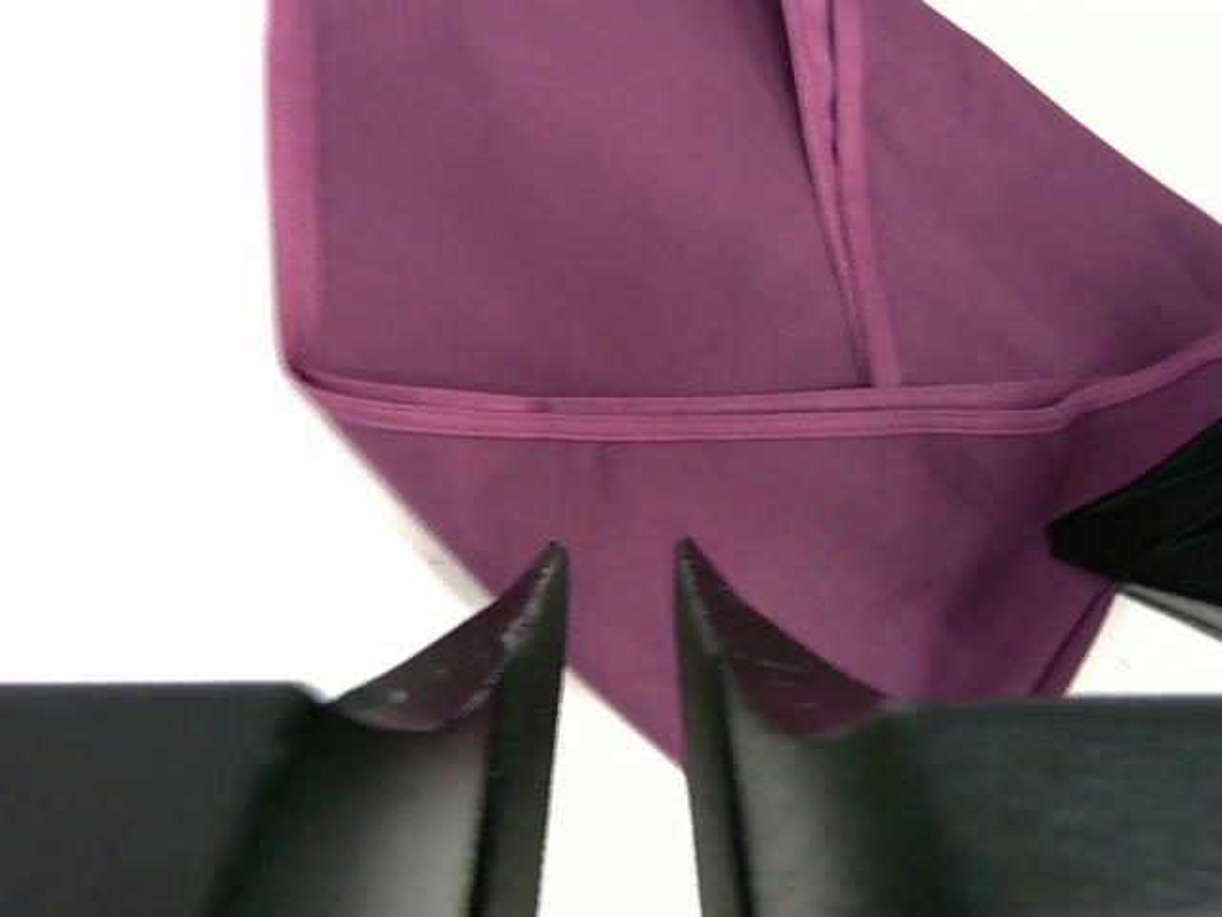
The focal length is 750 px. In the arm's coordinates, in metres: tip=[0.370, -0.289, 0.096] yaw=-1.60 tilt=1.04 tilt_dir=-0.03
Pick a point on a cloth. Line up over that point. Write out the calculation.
Cloth: pixel (774, 281)
Where the gripper would land: (614, 565)
Error right in the picture: about 0.052 m
Error up in the picture: about 0.090 m
Picture right, in the arm's axes = (cos(yaw), sin(yaw)) = (cos(-1.60), sin(-1.60)) = (-0.029, -1.000)
Picture up, in the arm's axes = (-sin(yaw), cos(yaw)) = (1.000, -0.029)
Move = error right * picture right + error up * picture up = 0.052 * (-0.029, -1.000) + 0.090 * (1.000, -0.029) = (0.088, -0.055) m
New position = tip + move = (0.370, -0.289) + (0.088, -0.055) = (0.458, -0.344) m
Distance to move = sqrt(0.088^2 + (-0.055)^2) = 0.104 m
Lined up before moving (within 0.02 m)? 0.104 >= 0.02, so no
